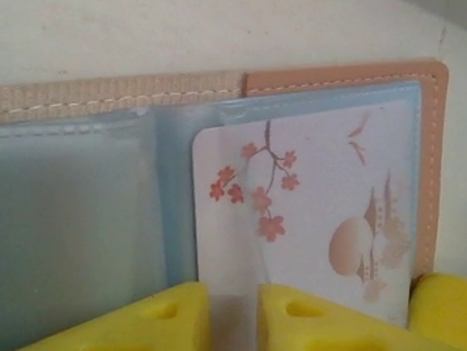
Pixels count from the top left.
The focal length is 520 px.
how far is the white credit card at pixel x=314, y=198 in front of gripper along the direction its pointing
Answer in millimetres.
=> 24 millimetres.
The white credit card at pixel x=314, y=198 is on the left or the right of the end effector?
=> Right.
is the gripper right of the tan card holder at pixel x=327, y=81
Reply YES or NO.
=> NO.
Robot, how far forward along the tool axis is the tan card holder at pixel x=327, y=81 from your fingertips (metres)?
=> 0.037 metres.
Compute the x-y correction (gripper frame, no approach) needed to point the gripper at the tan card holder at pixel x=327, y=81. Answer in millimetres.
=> Right 21 millimetres, up 30 millimetres.
